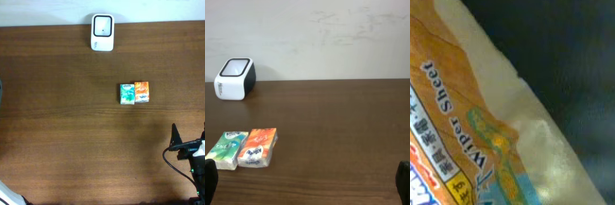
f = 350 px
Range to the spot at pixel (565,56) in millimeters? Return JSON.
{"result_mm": 169}

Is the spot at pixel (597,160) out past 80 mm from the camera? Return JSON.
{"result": true}

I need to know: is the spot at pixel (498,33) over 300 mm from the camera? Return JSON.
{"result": false}

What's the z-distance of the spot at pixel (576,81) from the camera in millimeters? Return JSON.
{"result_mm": 171}

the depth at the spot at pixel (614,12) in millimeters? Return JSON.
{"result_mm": 166}

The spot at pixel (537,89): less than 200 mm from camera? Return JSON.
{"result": true}

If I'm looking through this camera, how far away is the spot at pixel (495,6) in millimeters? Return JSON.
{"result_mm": 164}

